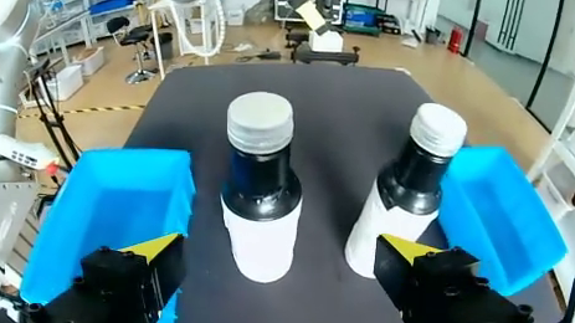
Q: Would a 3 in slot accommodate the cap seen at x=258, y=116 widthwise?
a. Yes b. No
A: a.
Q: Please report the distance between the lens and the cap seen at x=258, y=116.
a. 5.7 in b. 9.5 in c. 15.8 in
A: a.
